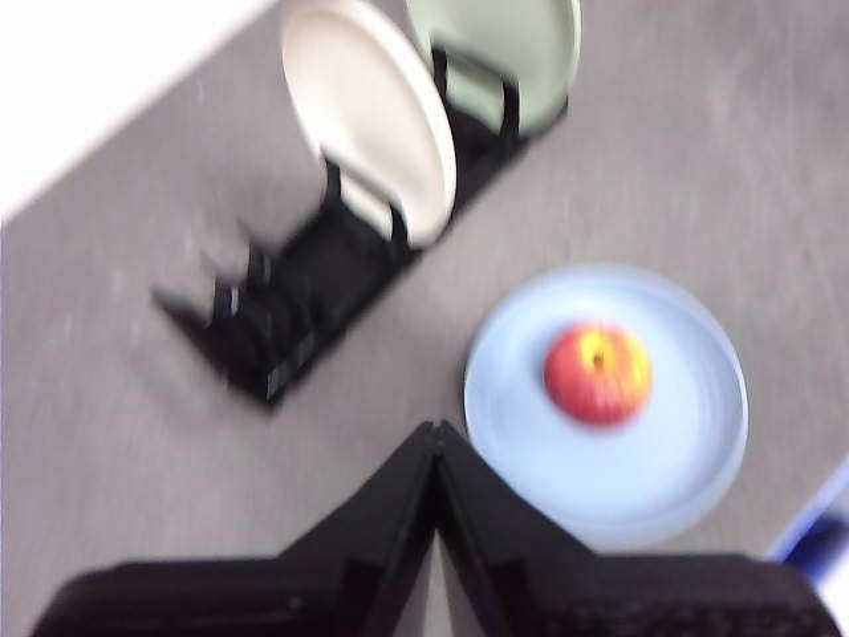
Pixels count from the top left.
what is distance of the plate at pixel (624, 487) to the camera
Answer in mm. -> about 441 mm
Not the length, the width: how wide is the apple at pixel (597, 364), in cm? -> about 8 cm
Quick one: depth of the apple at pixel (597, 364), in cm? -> about 46 cm
